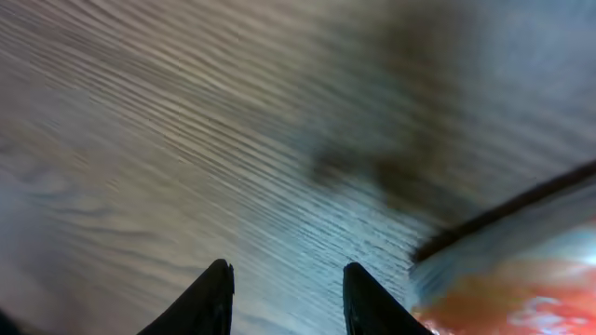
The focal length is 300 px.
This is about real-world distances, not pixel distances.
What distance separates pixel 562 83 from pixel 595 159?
0.079ft

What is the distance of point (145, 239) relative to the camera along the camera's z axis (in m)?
0.173

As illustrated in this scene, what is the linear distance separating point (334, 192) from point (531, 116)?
67 mm

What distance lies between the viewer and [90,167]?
0.173 meters

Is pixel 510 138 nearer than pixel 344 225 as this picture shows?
Yes

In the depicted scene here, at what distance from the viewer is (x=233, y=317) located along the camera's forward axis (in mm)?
164

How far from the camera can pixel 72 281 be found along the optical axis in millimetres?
220

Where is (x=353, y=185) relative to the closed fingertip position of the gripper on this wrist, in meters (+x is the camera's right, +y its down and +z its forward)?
(0.022, -0.027, 0.021)

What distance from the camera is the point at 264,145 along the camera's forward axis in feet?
0.410

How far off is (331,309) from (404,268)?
0.134 feet

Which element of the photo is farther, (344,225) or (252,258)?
(252,258)

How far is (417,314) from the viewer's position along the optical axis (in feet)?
0.394

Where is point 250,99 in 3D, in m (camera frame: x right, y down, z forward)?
(-0.018, -0.027, 0.121)

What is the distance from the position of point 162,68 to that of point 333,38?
0.078 m

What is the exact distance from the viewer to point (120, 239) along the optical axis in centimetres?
18.2

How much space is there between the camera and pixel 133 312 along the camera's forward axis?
200 millimetres

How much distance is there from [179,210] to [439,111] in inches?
5.03

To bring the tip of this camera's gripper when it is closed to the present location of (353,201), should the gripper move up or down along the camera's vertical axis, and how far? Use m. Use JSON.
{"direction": "up", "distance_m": 0.021}

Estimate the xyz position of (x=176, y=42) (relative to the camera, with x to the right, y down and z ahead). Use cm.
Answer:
(-5.0, -5.2, 12.6)

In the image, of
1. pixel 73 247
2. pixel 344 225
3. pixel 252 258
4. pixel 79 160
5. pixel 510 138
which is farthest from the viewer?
pixel 73 247

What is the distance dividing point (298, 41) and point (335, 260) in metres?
0.088

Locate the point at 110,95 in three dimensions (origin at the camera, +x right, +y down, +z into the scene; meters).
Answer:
(-0.092, -0.035, 0.150)

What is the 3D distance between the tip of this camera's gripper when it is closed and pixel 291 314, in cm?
6.4

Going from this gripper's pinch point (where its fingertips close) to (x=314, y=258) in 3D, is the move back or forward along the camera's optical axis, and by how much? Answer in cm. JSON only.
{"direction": "forward", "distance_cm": 3.7}

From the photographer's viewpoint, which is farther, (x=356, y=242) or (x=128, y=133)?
(x=128, y=133)

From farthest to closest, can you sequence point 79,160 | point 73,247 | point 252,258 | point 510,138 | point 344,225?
1. point 73,247
2. point 79,160
3. point 252,258
4. point 344,225
5. point 510,138

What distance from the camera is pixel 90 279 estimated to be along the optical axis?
21.0 cm
